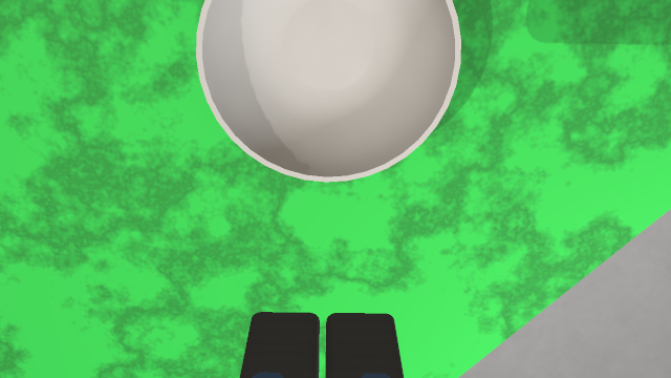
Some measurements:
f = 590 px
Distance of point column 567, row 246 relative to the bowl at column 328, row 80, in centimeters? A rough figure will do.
roughly 20 cm
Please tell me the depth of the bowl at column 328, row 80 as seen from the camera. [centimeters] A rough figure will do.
roughly 34 cm
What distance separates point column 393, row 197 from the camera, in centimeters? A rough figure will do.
roughly 38 cm
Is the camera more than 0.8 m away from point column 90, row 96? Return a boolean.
false
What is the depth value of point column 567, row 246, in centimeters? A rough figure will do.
roughly 39 cm
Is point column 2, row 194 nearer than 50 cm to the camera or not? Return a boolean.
true
